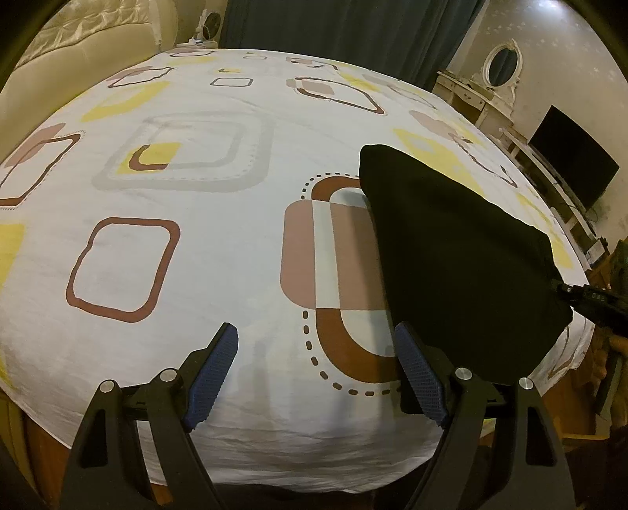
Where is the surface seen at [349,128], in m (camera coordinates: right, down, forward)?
(0.059, -0.240, 0.384)

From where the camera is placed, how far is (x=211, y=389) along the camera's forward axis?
8.0cm

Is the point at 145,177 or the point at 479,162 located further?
the point at 479,162

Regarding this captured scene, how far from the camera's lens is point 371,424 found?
0.131m

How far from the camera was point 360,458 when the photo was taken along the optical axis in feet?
0.387

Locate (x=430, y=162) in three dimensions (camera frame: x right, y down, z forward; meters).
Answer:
(0.220, -0.192, 0.396)

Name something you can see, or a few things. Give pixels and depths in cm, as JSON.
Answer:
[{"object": "bed", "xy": [204, 188], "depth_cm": 21.8}, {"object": "pants", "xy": [463, 258], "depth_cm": 17.1}]

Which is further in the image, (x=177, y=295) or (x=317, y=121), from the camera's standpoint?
(x=317, y=121)

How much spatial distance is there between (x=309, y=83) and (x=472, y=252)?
0.646m

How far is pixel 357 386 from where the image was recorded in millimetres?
145

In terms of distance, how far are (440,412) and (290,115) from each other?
0.443m

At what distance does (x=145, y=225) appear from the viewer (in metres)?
0.176

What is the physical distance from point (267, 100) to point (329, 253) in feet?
1.284

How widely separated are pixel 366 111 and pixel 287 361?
1.832 feet

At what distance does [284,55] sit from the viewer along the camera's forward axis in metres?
0.896

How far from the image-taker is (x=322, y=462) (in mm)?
112

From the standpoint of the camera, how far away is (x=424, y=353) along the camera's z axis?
0.086 m

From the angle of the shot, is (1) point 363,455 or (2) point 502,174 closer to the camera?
(1) point 363,455
